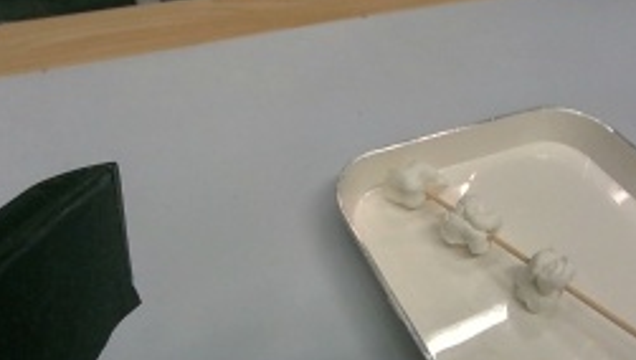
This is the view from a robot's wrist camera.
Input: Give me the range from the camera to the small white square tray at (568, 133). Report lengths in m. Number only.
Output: 0.278
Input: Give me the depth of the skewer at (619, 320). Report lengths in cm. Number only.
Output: 20.7
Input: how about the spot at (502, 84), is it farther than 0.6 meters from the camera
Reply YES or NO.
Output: NO
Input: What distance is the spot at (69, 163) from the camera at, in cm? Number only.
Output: 26.5
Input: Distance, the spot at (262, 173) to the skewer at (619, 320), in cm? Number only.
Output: 16.4
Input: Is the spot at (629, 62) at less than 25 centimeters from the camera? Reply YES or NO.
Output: NO
